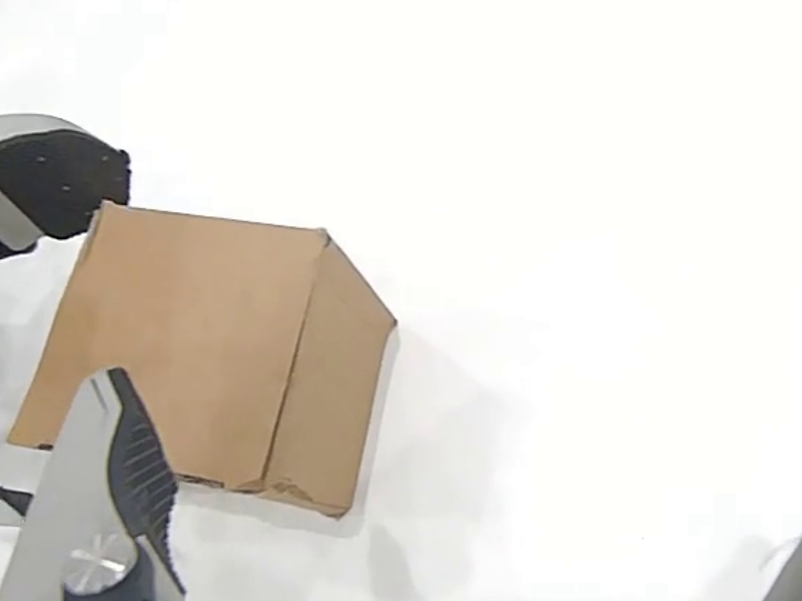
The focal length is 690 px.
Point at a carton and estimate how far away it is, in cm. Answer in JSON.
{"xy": [220, 356], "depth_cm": 19.8}
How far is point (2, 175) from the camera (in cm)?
21.5
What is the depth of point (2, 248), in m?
0.243
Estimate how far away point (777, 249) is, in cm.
27.3
